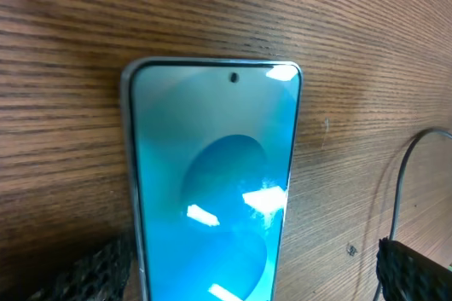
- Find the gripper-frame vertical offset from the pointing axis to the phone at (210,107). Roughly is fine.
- Up: 5cm.
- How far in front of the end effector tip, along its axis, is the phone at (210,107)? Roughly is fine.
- 2cm.
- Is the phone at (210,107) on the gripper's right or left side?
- Left.
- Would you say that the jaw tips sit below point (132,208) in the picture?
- Yes.
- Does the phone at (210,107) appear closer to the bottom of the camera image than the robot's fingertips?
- No.
